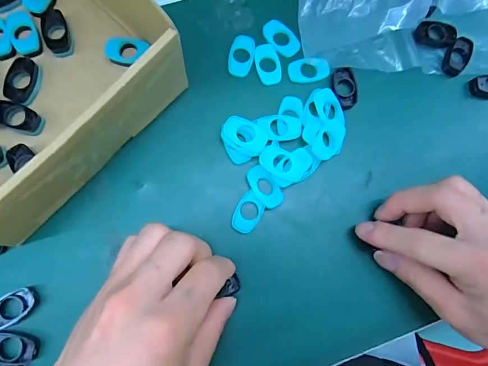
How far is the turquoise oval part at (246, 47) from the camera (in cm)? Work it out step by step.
Edges: (245, 35), (236, 76)
Physical size ≈ 3.3 cm
Size in the image = sqrt((245 - 236)^2 + (76 - 35)^2) = 42 px
Focal length ≈ 360 px
Depth = focal length * physical size / size in the image = 360 * 3.3 / 42 = 28.3 cm
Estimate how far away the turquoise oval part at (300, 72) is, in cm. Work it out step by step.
Edges: (287, 70), (330, 70)
Physical size ≈ 3.3 cm
Size in the image = 330 - 287 = 43 px
Depth = focal length * physical size / size in the image = 360 * 3.3 / 43 = 27.6 cm
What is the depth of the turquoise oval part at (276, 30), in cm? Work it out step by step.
Edges: (265, 23), (296, 53)
Physical size ≈ 3.4 cm
Size in the image = sqrt((296 - 265)^2 + (53 - 23)^2) = 43 px
Depth = focal length * physical size / size in the image = 360 * 3.4 / 43 = 28.5 cm
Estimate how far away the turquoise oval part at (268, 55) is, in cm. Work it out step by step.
Edges: (261, 44), (272, 85)
Physical size ≈ 3.3 cm
Size in the image = sqrt((272 - 261)^2 + (85 - 44)^2) = 42 px
Depth = focal length * physical size / size in the image = 360 * 3.3 / 42 = 28.3 cm
